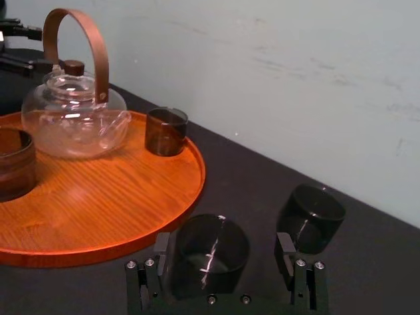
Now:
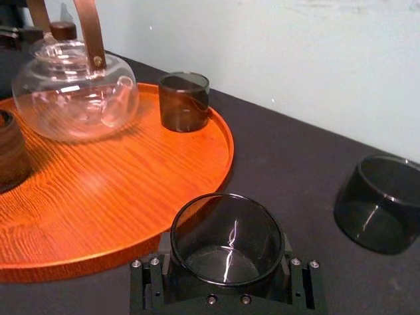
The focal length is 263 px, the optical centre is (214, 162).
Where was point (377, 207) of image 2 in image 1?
[306, 220]
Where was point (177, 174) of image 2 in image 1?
[159, 190]
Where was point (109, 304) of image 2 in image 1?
[114, 283]
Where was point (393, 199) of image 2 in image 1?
[314, 215]
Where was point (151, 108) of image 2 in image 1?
[136, 133]
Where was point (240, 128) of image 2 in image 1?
[209, 155]
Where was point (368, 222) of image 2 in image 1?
[301, 231]
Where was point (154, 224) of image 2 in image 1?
[144, 227]
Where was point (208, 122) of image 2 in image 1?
[183, 149]
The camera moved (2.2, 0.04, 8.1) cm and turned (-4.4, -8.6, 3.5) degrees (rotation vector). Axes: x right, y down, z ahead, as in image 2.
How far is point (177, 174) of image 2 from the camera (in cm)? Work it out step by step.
In image 1: (159, 190)
Lens distortion: small
Corrected for the turn = (159, 190) rotated by (4.4, 8.6, -3.5) degrees = (201, 171)
Shift in x = 201 − 177 = 24 px
Pixels from centre = 201 − 214 = -13 px
Depth = (focal length × move right − pixels from centre × move ahead) ÷ shift = (263 × 2.2 − (-13) × 8.1) ÷ 24 = (578.6 − (-105.3)) ÷ 24 = 683.9 ÷ 24 = 28.5 cm
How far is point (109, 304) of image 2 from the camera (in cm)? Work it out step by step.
In image 1: (114, 283)
Lens distortion: small
Corrected for the turn = (114, 283) rotated by (4.4, 8.6, -3.5) degrees = (166, 259)
Shift in x = 166 − 109 = 57 px
Pixels from centre = 166 − 214 = -48 px
Depth = (focal length × move right − pixels from centre × move ahead) ÷ shift = (263 × 2.2 − (-48) × 8.1) ÷ 57 = (578.6 − (-388.8)) ÷ 57 = 967.4 ÷ 57 = 17.0 cm
